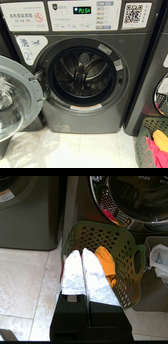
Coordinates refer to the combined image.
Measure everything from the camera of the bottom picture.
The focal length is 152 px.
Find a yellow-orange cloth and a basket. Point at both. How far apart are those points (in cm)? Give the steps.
Yellow-orange cloth: at (105, 262), depth ≈ 73.4 cm
Basket: at (124, 246), depth ≈ 69.9 cm
Offset across the image ≈ 10.7 cm
Depth offset = 73.4 - 69.9 = 3.5 cm
Total distance = sqrt(offset across the image^2 + depth offset^2) = sqrt(10.7^2 + 3.5^2) = 11.3 cm
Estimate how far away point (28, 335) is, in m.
0.685
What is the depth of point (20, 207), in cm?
67.7
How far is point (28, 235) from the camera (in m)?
0.815
